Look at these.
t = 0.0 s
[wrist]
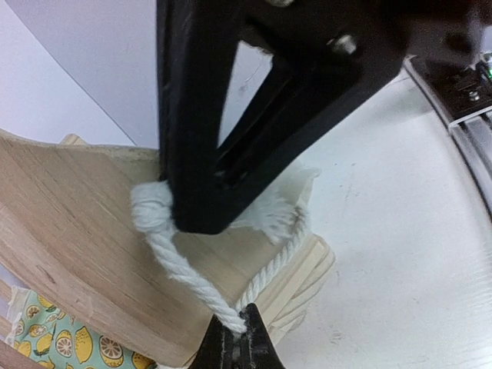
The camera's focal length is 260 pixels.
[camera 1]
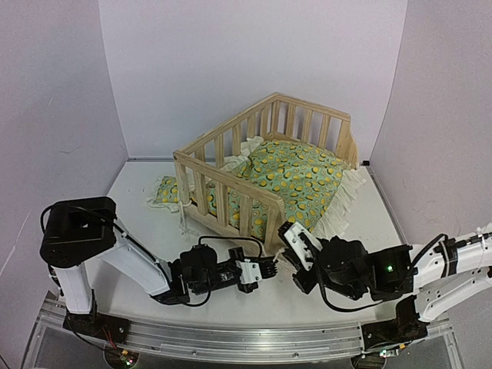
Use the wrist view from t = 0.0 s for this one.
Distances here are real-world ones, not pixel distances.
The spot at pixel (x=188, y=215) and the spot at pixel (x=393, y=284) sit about 192 mm from each other.
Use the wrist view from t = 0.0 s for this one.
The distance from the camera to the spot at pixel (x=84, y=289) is 79 mm.
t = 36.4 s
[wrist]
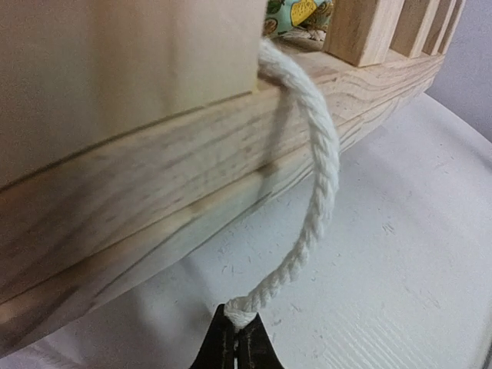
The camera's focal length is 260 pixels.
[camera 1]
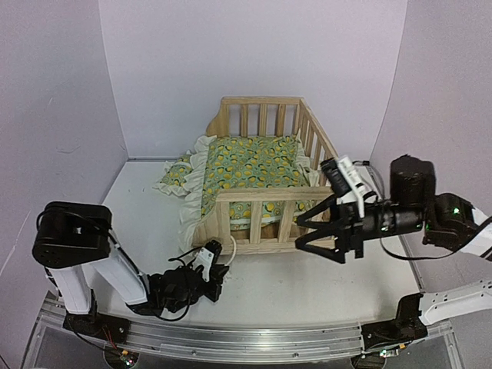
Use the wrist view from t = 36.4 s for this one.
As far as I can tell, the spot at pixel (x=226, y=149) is 57 mm from the camera.
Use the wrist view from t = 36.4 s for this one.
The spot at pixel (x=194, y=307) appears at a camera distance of 134 mm.
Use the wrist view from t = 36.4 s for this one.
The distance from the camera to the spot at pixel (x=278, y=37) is 121 mm.
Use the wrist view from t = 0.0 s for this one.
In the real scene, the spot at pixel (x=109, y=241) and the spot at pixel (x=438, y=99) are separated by 362 mm, point to point.
